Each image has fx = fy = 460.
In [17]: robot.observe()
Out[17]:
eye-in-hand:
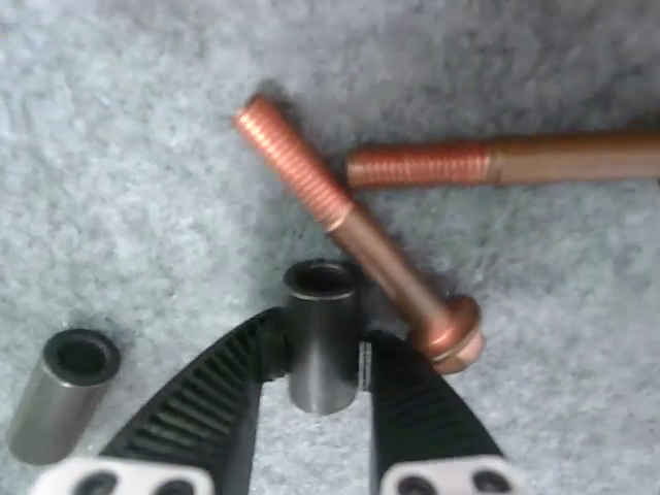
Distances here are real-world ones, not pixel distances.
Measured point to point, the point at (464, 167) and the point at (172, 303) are 3.0 inches apart.
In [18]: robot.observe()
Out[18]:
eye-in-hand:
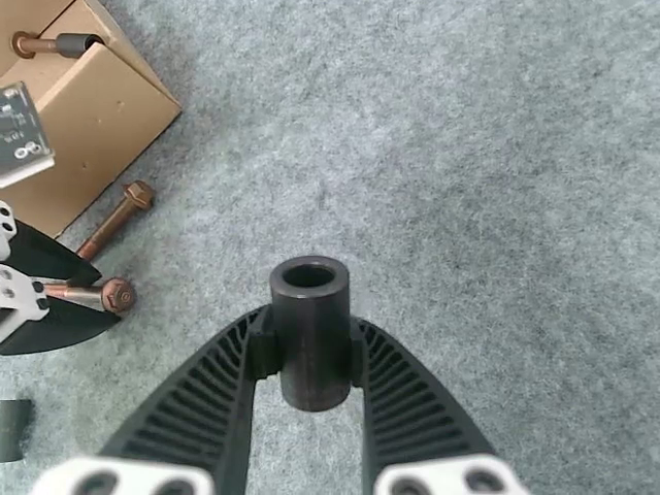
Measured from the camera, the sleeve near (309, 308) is 4.3 inches away.
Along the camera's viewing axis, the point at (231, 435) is 3.4 inches out.
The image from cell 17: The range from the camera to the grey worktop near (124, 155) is 3.9 inches.
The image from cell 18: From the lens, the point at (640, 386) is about 7.1 inches away.
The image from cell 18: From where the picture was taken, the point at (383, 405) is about 3.7 inches away.
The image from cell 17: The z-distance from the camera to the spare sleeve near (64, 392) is 4.2 inches.
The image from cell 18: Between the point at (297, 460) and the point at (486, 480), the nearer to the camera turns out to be the point at (486, 480).
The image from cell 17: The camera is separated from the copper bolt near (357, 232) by 3.9 inches.
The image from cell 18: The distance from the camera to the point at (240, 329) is 4.7 inches.
